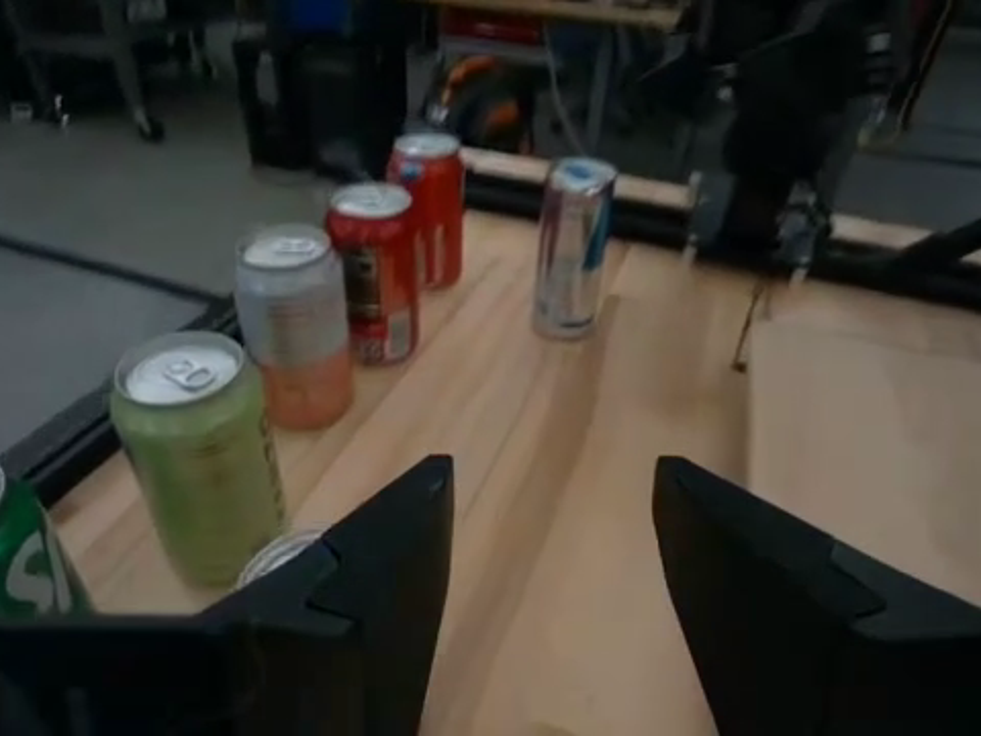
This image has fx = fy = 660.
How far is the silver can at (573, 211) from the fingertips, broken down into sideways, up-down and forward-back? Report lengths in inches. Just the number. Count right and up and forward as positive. (+1.7, +0.1, +15.6)
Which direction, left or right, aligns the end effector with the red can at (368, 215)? left
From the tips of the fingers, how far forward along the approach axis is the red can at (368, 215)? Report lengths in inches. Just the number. 13.8
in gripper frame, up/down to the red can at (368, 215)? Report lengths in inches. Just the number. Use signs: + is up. +0.2
